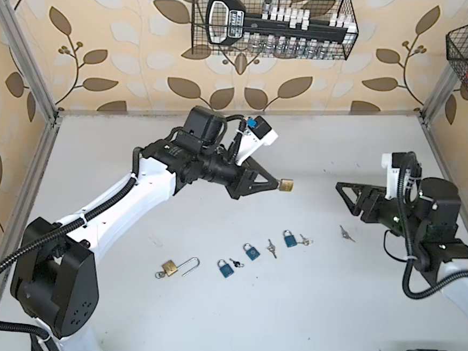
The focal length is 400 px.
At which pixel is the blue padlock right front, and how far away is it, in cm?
(289, 241), 95.1 cm
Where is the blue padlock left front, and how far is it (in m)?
(251, 252), 0.931 m
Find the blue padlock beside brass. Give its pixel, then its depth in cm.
(227, 271), 90.4 cm
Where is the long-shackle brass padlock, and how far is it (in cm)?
(169, 268), 90.6 cm
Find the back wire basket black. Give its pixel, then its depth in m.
(286, 12), 0.831 m
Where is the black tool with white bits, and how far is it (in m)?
(228, 23), 0.863 m
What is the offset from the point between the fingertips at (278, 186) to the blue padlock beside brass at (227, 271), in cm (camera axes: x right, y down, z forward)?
-9.5, 20.6, 13.9
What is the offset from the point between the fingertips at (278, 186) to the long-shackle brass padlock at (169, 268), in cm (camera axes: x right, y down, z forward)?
-22.6, 20.0, 14.0
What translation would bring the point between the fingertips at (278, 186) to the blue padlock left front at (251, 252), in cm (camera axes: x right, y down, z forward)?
-3.6, 16.9, 16.6
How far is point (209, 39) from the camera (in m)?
0.911
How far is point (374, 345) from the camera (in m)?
0.811
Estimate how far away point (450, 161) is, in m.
1.165
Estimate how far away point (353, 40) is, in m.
0.861
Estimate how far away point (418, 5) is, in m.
0.986
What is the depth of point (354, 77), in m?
1.165
